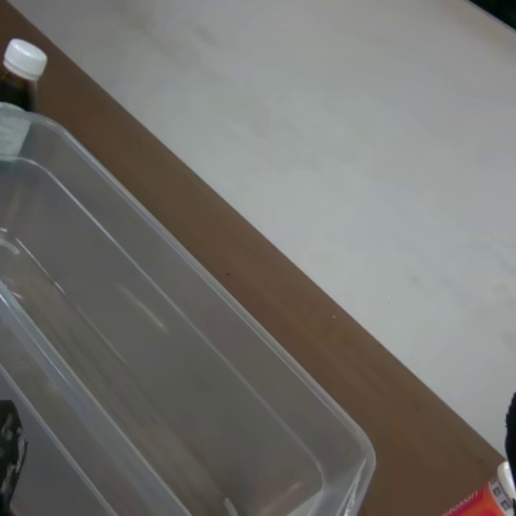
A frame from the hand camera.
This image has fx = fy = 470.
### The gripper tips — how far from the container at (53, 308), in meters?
About 0.279 meters

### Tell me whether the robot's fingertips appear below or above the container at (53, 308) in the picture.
Below

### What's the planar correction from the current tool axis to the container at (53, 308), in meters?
Left: 0.142 meters, down: 0.103 meters

